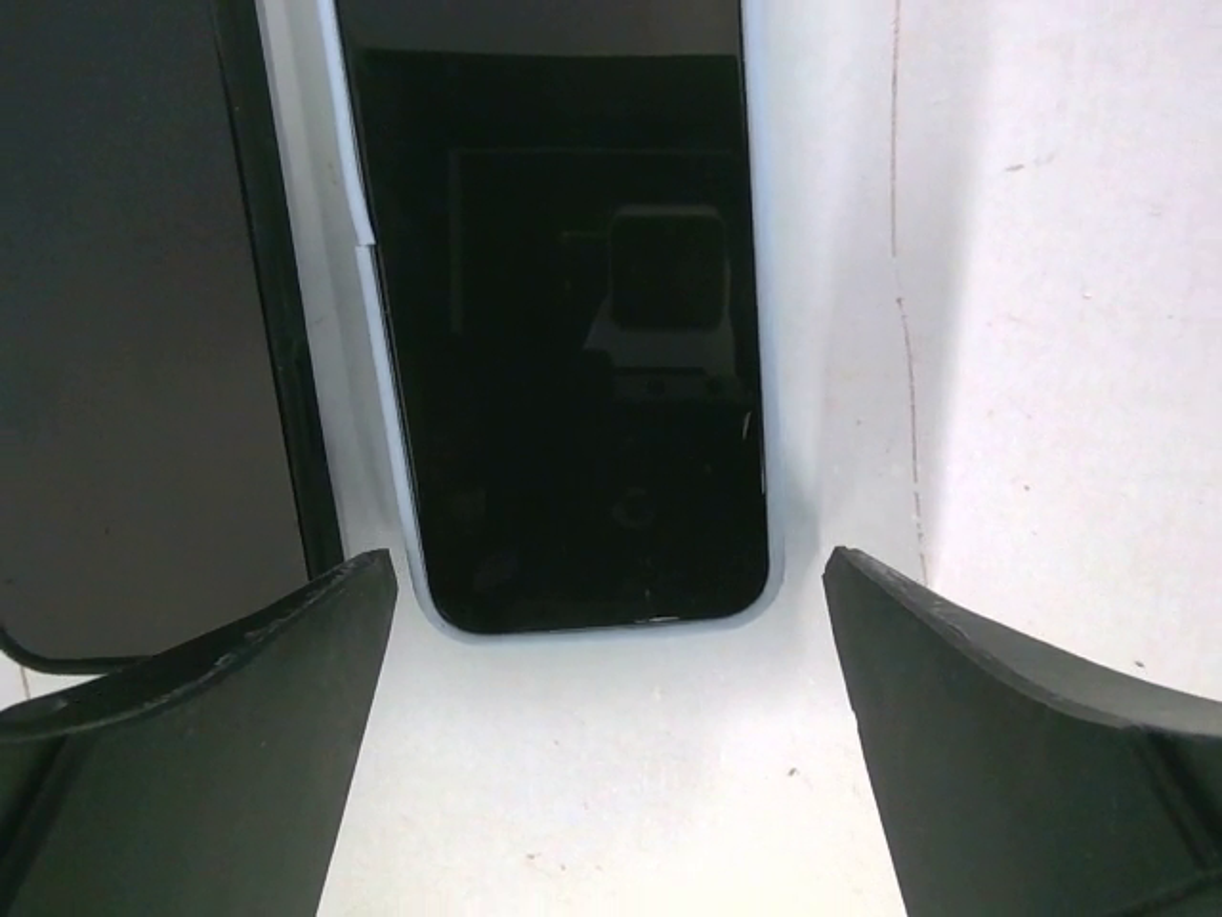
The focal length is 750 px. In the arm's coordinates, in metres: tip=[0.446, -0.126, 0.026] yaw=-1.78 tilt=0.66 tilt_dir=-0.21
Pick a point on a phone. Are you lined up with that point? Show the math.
Phone: at (564, 323)
Going straight down, the gripper lands at: (608, 551)
Error right in the image ≈ -0.007 m
Error up in the image ≈ 0.044 m
Image right, in the arm's axes = (cos(yaw), sin(yaw)) = (cos(-1.78), sin(-1.78)) = (-0.208, -0.978)
Image up, in the arm's axes = (-sin(yaw), cos(yaw)) = (0.978, -0.208)
Move = error right · image right + error up · image up = -0.007 · (-0.208, -0.978) + 0.044 · (0.978, -0.208) = (0.044, -0.002) m
Target = tip + move = (0.446, -0.126) + (0.044, -0.002) = (0.490, -0.128) m
Length of the move = √(0.044² + (-0.002)²) = 0.044 m
Lined up (within 0.02 m)? 0.044 ≥ 0.02, so no
